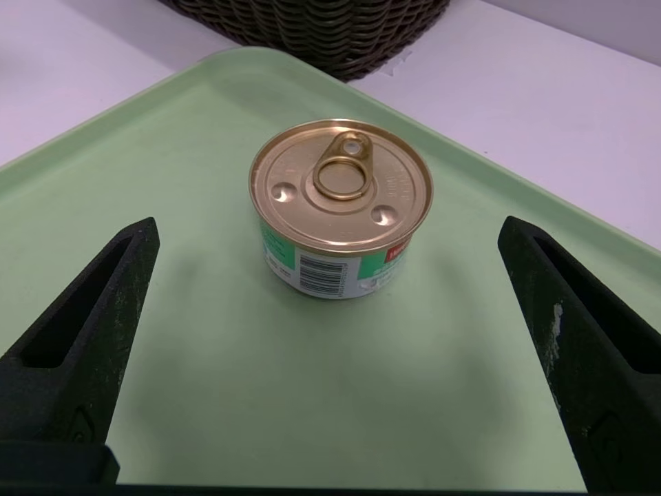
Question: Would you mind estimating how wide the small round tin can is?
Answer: 0.064 m

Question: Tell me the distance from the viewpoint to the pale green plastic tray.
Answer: 0.154 m

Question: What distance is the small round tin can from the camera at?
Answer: 0.168 m

